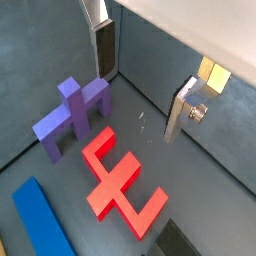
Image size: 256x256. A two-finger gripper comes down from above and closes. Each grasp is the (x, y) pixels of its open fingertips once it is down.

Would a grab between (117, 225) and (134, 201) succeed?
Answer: Yes

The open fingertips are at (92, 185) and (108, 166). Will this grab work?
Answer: Yes

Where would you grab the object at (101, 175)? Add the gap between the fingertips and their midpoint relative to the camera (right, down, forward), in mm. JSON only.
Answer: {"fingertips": [[81, 213], [114, 164]], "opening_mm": 89, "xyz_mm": [-48, 81, 289]}

